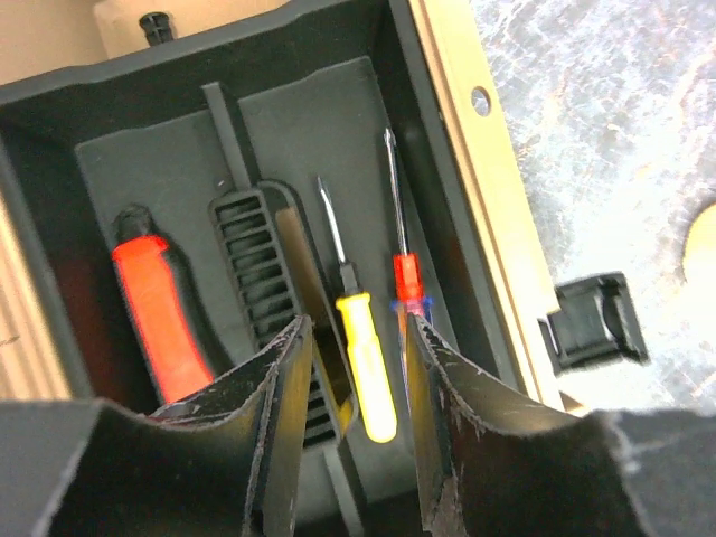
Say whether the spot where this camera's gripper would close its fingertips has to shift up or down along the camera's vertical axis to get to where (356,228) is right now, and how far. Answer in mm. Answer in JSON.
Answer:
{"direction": "up", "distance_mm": 43}

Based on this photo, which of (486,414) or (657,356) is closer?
(486,414)

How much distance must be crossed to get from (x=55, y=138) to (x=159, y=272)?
0.087 metres

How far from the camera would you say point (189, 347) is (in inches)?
9.06

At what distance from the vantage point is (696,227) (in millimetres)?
378

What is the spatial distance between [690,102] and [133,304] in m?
0.465

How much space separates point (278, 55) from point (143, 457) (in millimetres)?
217

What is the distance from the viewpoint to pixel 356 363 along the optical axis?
0.784 ft

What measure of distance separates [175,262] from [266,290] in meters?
0.066

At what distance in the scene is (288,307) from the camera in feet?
0.665

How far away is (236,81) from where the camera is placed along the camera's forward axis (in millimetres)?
226

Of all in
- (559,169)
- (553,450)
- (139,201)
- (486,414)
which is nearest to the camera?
(553,450)

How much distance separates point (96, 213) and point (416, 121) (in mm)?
181

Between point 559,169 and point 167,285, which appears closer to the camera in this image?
point 167,285

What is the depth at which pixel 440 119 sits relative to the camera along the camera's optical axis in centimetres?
20.4

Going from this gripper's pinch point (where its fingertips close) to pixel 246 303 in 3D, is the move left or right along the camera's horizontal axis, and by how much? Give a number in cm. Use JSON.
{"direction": "left", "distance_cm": 5.2}

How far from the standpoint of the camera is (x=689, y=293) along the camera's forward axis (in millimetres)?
387

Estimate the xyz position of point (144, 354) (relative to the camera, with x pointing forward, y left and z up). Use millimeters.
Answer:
(230, 116, -45)

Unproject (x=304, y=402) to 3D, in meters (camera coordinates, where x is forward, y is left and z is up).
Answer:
(0.122, 0.017, -0.037)

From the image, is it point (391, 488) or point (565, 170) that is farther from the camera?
point (565, 170)

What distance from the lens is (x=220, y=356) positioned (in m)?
0.243

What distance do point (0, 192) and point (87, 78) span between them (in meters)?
0.065

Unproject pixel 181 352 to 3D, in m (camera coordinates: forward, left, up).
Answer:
(0.230, 0.096, -0.044)

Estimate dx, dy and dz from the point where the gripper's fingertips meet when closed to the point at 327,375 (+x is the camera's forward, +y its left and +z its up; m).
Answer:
(0.077, 0.017, -0.035)

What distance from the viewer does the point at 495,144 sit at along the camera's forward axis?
0.670 feet

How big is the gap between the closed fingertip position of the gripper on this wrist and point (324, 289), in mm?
93

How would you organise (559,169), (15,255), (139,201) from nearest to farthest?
1. (15,255)
2. (139,201)
3. (559,169)
